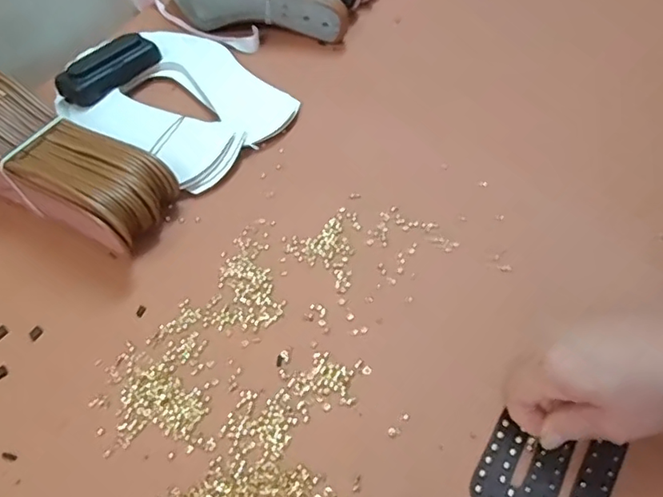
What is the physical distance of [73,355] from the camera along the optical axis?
392 millimetres

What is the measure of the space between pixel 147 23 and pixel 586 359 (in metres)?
0.593

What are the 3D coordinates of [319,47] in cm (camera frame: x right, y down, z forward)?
(-1.4, -22.5, 60.3)

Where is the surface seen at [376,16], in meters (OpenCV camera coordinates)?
(0.052, -0.274, 0.638)

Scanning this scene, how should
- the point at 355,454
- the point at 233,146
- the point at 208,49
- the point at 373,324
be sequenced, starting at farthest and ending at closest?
the point at 208,49 → the point at 233,146 → the point at 373,324 → the point at 355,454

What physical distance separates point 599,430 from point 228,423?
0.715 ft

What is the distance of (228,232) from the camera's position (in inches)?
17.88

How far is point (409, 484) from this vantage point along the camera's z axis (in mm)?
337

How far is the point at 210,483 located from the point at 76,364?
0.132m

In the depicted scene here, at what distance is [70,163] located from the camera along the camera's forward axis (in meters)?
0.429

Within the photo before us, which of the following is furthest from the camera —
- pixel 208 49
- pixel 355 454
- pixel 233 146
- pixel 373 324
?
pixel 208 49

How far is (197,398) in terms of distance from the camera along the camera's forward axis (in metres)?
0.370

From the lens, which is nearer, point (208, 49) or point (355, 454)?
point (355, 454)

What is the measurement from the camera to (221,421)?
0.361m

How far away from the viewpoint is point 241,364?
0.384 m

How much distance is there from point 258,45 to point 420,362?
1.310 ft

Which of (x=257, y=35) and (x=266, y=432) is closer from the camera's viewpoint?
(x=266, y=432)

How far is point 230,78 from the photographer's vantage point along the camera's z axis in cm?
55.2

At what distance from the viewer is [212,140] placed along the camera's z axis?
49.5 cm

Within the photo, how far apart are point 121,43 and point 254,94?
15.2 centimetres

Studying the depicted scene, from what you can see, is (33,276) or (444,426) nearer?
(444,426)

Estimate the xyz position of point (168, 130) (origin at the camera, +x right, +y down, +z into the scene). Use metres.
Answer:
(-0.148, -0.107, 0.490)

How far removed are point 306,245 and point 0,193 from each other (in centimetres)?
27.5
